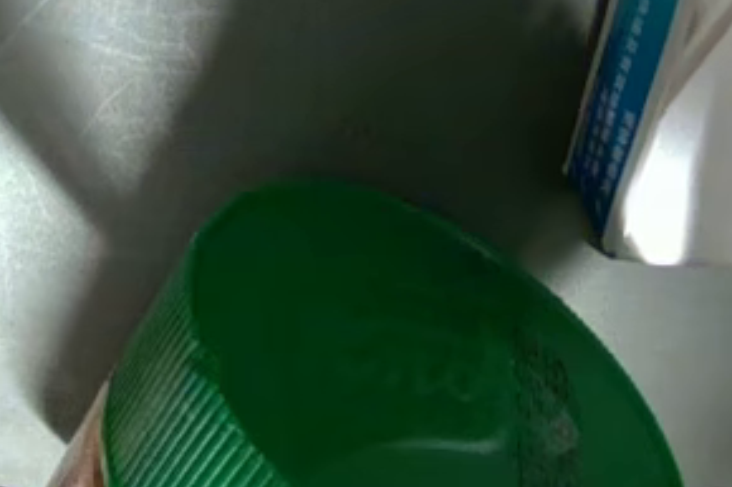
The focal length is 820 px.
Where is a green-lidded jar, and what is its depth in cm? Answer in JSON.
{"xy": [379, 447], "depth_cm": 7.8}
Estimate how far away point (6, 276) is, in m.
0.125
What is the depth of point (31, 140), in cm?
11.3
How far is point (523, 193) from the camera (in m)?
0.120
